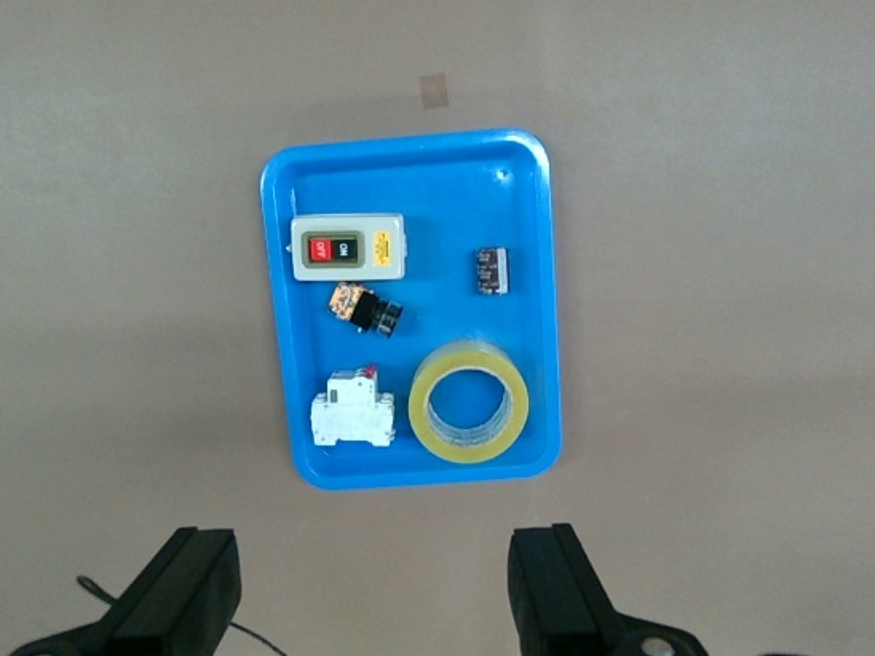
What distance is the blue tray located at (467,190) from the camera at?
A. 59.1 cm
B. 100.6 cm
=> A
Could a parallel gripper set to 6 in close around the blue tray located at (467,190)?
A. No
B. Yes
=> A
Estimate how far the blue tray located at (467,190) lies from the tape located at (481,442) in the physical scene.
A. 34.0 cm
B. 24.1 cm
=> B
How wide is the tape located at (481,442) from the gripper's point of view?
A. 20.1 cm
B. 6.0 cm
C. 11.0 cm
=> C
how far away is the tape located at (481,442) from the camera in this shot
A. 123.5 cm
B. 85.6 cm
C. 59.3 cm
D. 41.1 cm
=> C
